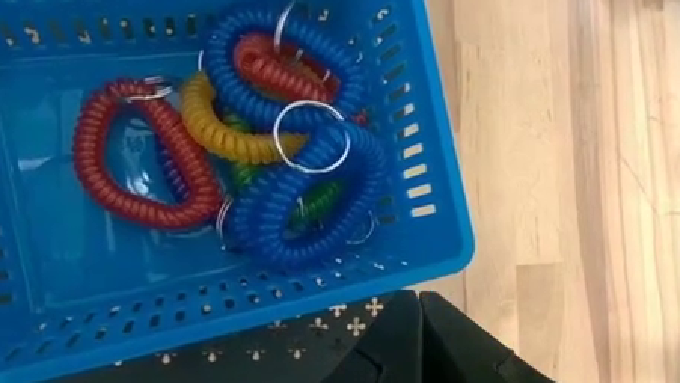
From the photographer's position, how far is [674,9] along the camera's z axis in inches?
18.32

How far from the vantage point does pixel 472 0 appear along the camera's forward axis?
1.312 feet

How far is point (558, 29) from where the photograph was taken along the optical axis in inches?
16.59

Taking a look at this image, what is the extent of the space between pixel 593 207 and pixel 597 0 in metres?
0.19

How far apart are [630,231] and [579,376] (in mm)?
137

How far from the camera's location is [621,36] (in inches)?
17.38

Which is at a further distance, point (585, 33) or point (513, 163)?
point (585, 33)

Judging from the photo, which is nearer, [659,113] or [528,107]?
[528,107]

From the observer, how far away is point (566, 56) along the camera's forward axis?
0.42m

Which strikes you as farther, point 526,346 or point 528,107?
point 528,107

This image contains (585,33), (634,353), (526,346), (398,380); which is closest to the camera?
(398,380)

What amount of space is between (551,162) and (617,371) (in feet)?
0.62

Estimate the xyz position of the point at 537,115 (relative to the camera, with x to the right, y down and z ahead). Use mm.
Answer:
(166, -64, 404)

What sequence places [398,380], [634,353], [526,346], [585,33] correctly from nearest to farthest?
[398,380]
[526,346]
[634,353]
[585,33]

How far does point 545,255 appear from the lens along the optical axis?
388 millimetres

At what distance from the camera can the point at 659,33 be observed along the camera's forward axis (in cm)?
45.6

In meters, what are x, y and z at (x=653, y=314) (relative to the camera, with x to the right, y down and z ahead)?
(0.283, 0.110, 0.412)

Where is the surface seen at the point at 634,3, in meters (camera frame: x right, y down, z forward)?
(0.278, -0.177, 0.451)

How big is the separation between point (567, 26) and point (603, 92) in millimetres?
67

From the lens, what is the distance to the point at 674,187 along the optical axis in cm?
43.7

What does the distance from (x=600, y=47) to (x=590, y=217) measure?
0.16 m

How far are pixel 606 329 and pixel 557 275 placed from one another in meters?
0.07

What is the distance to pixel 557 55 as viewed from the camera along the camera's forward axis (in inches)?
16.43
